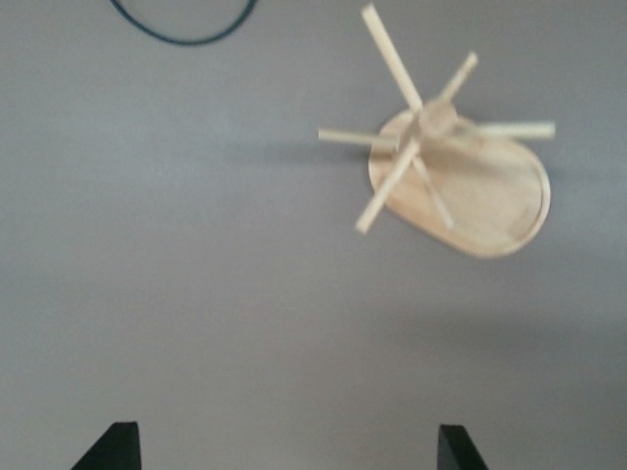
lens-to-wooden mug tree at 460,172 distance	59 centimetres.
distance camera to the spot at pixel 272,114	62 centimetres.
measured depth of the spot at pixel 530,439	62 centimetres.
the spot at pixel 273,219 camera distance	62 centimetres.
